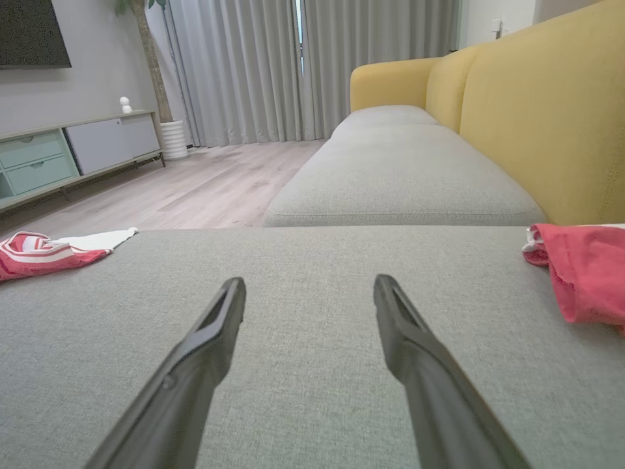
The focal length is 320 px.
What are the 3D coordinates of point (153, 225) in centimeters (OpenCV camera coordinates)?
(-83.2, -4.9, 165.9)

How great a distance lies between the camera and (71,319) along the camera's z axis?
0.294 m

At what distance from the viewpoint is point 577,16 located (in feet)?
2.073

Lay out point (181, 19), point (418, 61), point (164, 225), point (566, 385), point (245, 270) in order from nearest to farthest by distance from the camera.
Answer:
point (566, 385) < point (245, 270) < point (164, 225) < point (418, 61) < point (181, 19)

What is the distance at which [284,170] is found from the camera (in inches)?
97.21

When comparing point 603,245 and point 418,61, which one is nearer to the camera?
point 603,245

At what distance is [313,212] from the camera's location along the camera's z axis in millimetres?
647

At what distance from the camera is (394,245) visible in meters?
0.382

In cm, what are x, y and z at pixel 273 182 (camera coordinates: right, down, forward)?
(-26.9, -34.9, 220.9)

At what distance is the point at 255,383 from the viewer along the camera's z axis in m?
0.212

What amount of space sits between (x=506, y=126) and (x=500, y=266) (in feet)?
2.375

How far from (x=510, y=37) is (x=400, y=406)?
4.034 feet

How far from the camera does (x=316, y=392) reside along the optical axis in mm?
203

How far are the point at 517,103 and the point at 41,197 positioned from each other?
2.876 meters

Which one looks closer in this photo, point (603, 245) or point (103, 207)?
point (603, 245)

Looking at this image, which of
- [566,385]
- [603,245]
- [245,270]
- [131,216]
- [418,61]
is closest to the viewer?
[566,385]

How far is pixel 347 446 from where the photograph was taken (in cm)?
17.1

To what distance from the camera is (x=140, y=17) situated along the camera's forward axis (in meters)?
2.951

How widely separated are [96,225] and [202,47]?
275.8 cm

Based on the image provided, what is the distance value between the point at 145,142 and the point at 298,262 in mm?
2966

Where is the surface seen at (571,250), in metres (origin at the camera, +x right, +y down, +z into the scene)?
(0.208, 0.013, 0.256)

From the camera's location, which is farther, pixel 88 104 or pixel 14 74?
pixel 88 104

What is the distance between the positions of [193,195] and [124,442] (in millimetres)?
2206
